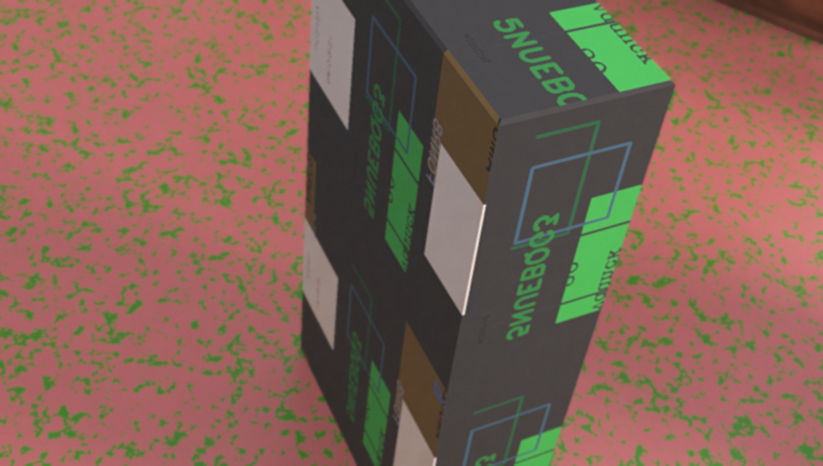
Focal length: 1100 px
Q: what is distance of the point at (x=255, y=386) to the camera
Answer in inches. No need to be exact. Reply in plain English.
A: The distance between the lens and the point at (x=255, y=386) is 14 inches.
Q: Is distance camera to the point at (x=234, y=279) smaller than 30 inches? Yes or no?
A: yes
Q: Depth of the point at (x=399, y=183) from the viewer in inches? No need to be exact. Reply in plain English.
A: From the lens, the point at (x=399, y=183) is about 10 inches away.
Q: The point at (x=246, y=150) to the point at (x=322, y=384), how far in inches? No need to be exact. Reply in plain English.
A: The direct distance between the point at (x=246, y=150) and the point at (x=322, y=384) works out to 5 inches.
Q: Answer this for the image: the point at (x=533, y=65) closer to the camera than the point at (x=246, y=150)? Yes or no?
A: yes
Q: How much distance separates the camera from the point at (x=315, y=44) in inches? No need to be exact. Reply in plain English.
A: The camera sees the point at (x=315, y=44) at a depth of 11 inches.
